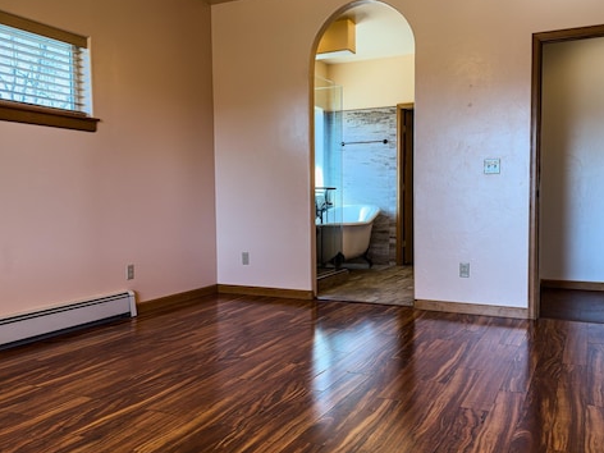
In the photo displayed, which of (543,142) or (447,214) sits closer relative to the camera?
(447,214)

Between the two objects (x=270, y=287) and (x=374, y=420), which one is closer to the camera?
(x=374, y=420)

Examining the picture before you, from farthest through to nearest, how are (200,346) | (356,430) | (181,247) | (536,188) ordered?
(181,247)
(536,188)
(200,346)
(356,430)

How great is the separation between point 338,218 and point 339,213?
68 mm

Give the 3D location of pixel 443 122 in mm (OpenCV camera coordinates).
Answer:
(1047, -772, 4094)

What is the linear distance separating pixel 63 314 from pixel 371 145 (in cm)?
453

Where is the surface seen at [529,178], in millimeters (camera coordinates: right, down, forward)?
(1580, -334, 3845)

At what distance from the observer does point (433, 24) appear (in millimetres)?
4085

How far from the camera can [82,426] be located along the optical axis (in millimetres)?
2092

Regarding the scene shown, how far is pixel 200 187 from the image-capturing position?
4.83 meters

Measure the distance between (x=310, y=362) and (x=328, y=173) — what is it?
376cm

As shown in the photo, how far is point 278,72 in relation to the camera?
15.4 ft

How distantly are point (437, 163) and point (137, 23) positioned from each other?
8.07 feet

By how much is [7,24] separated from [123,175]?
121 centimetres

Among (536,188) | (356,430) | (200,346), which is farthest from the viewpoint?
(536,188)

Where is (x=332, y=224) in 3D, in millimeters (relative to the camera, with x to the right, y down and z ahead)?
(340, -22, 6237)

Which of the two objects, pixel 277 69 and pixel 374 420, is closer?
pixel 374 420

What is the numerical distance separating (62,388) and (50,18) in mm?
2279

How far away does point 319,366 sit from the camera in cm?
279

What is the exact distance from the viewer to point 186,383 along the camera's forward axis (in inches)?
101

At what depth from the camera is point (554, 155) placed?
5076mm

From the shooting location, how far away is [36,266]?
3.39 metres

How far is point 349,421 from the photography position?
210cm
